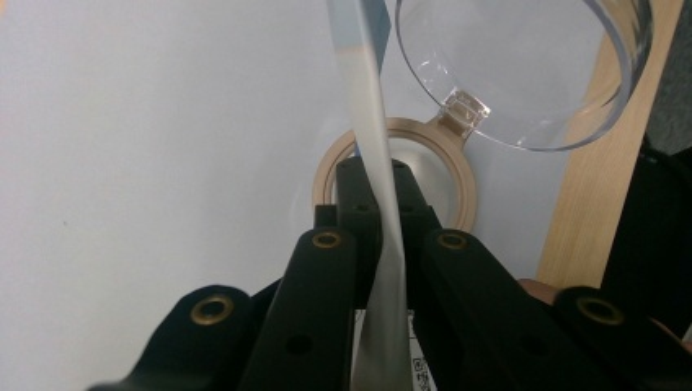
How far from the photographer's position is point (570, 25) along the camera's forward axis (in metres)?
0.256

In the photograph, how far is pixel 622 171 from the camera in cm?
25.8

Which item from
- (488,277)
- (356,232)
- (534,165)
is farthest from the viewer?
(534,165)

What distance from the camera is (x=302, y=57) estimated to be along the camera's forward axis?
0.280 m

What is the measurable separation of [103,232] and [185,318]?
0.966 feet

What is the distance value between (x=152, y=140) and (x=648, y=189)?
0.465 m

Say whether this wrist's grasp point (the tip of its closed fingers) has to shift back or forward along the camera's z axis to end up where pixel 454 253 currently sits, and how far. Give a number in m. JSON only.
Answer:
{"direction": "back", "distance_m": 0.037}

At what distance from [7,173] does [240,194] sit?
22.1 centimetres

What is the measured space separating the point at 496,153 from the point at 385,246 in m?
0.200

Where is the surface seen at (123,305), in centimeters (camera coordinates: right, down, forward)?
(-18.2, 9.0, 28.8)

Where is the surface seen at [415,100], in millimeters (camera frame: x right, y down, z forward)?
(52, -72, 267)

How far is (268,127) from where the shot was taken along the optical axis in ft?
0.920

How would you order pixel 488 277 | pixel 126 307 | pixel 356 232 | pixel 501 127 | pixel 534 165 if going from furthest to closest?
pixel 126 307 → pixel 534 165 → pixel 501 127 → pixel 356 232 → pixel 488 277

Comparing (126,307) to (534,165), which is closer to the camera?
(534,165)

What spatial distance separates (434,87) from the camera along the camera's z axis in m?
0.150

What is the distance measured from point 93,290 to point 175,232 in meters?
0.088

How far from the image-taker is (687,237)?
1.077ft

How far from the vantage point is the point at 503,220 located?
0.827 ft

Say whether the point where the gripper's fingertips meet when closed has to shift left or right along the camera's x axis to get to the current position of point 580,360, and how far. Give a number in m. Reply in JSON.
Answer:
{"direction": "right", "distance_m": 0.023}

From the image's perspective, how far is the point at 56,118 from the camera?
0.309m

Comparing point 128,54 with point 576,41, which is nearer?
point 576,41

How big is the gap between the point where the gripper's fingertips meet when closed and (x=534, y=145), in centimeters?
6.8

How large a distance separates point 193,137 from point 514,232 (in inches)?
10.18

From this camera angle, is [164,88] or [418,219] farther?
[164,88]

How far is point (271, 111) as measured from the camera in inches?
11.06

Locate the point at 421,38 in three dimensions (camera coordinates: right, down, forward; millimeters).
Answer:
(30, -62, 138)

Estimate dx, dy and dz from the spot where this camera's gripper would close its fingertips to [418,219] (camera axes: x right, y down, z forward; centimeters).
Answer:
(0.9, 0.4, -2.2)
